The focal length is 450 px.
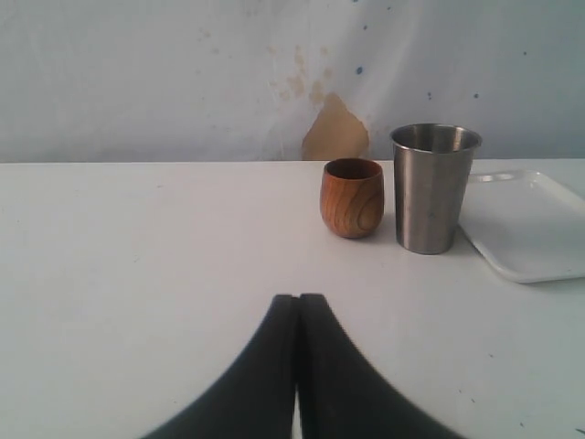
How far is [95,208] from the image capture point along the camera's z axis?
1.947 feet

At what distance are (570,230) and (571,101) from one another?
0.993 ft

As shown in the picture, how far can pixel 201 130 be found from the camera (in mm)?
747

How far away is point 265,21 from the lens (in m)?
0.66

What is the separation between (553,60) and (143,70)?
61.9cm

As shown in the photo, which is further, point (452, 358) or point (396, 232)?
point (396, 232)

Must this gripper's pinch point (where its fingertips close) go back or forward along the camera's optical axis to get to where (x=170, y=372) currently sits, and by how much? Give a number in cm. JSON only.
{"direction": "forward", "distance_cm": 22.4}

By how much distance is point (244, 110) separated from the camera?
728mm

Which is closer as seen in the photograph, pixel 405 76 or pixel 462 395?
pixel 462 395

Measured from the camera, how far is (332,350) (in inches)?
3.41

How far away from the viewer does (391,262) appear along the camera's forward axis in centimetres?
46.4

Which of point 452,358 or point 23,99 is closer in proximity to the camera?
point 452,358

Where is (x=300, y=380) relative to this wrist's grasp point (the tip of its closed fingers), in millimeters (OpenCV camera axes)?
(0, 8, -18)

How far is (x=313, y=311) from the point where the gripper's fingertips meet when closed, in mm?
14

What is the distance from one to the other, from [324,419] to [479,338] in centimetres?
34.2

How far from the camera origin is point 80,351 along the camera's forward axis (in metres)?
0.37

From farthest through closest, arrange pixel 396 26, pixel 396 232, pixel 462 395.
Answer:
pixel 396 26
pixel 396 232
pixel 462 395

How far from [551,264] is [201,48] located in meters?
0.54

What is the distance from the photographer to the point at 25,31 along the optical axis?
0.68 metres

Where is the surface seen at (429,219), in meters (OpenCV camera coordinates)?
(0.139, 0.021, 0.455)

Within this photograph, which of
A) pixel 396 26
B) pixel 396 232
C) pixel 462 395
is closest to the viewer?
pixel 462 395

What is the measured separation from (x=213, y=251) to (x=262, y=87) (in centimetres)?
31.9

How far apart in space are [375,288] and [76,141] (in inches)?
22.95

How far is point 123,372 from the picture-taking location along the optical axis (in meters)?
0.34

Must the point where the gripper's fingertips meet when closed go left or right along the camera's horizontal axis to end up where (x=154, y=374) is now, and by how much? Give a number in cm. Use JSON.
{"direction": "left", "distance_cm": 10.5}

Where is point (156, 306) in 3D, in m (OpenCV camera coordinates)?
(-0.123, 0.098, 0.414)

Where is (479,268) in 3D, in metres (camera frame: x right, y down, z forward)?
(0.188, 0.069, 0.451)
